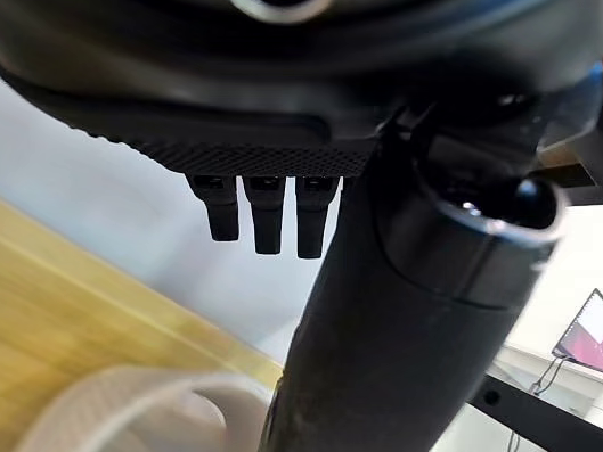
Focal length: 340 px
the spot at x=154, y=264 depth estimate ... 10 inches
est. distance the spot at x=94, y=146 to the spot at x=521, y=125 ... 11 inches
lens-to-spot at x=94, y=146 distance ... 10 inches
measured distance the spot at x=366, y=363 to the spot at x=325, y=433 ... 1 inch
